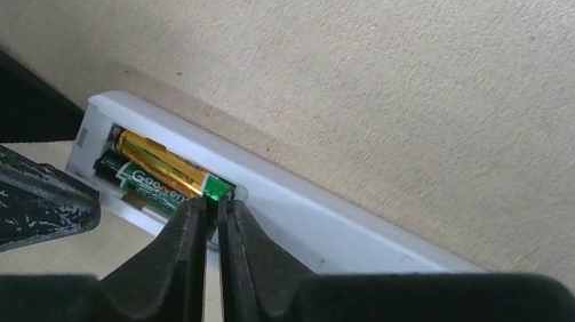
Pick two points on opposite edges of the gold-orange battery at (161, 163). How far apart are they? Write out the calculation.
Real span ≈ 4.1 cm
Edges: (116, 138), (223, 198)
Apparent span = sqrt((223 - 116)^2 + (198 - 138)^2) = 123 px
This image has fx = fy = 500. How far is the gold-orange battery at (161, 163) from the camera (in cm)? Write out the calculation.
Depth = focal length * real span / apparent span = 500 * 4.1 / 123 = 16.7 cm
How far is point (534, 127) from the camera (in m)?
0.145
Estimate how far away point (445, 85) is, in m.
0.150
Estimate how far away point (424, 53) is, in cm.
15.0
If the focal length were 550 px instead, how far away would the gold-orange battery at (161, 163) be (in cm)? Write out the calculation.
Depth = focal length * real span / apparent span = 550 * 4.1 / 123 = 18.3 cm
